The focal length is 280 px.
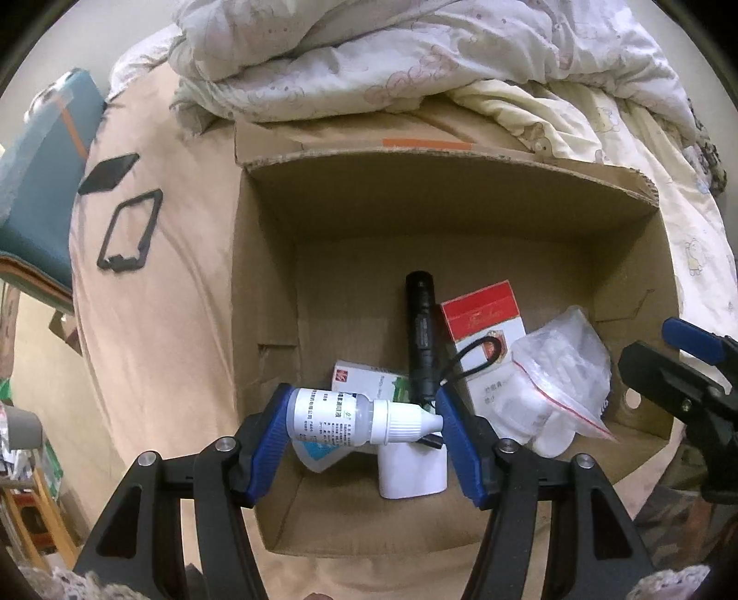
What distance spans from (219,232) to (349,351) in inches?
7.18

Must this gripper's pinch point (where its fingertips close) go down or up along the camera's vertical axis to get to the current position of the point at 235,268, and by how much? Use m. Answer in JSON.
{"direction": "up", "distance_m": 0.057}

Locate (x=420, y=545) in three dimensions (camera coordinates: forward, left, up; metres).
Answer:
(0.118, -0.029, -0.126)

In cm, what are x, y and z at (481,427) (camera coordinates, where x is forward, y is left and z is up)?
(8.4, -3.7, -3.6)

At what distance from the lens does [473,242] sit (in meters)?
0.225

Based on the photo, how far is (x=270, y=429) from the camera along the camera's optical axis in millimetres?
86

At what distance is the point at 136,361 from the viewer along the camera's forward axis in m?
0.218

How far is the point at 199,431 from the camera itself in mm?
204

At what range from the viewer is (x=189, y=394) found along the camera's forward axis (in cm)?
21.2

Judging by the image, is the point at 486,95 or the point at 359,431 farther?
the point at 486,95

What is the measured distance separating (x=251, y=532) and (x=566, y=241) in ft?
1.301

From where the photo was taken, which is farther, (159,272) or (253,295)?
(159,272)

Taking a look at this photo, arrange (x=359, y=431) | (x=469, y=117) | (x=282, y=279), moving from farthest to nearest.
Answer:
1. (x=469, y=117)
2. (x=282, y=279)
3. (x=359, y=431)

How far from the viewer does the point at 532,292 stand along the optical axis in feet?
0.719

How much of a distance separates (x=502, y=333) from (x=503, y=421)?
66mm

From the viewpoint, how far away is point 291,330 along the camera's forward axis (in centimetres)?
19.9

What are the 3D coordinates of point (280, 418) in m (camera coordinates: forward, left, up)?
(0.097, 0.032, -0.037)

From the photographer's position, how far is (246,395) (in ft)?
0.395

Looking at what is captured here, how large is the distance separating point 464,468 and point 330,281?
17.4cm

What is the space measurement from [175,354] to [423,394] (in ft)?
0.725

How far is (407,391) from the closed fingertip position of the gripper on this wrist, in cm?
6.7

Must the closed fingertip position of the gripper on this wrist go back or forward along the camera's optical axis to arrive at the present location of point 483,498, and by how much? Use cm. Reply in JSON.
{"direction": "back", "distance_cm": 7.2}

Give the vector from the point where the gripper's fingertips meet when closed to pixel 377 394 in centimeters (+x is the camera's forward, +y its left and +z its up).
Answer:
(5.7, -0.7, -1.7)

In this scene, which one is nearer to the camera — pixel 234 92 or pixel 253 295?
pixel 253 295

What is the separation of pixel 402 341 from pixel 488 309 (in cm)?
7.0

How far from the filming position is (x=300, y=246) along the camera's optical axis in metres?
0.223

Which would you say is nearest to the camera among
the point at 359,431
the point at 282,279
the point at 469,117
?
the point at 359,431
